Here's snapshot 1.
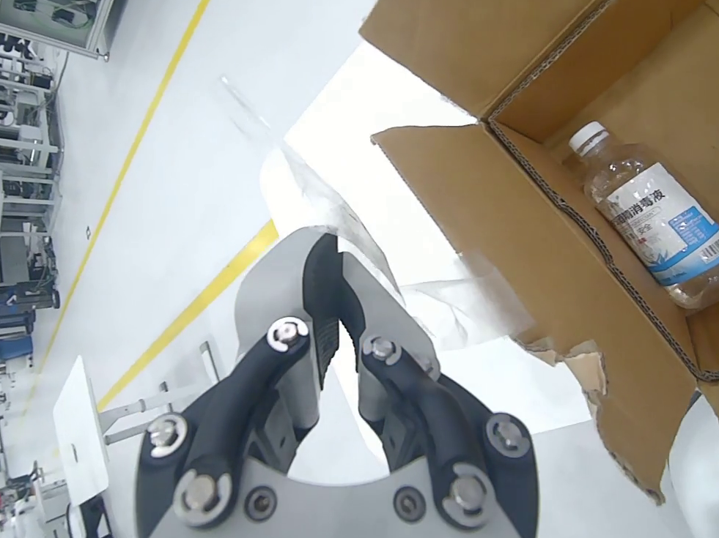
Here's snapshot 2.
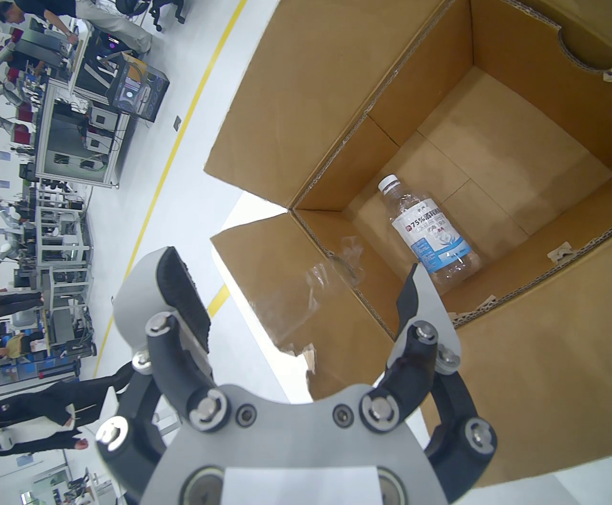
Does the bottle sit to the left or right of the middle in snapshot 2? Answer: right
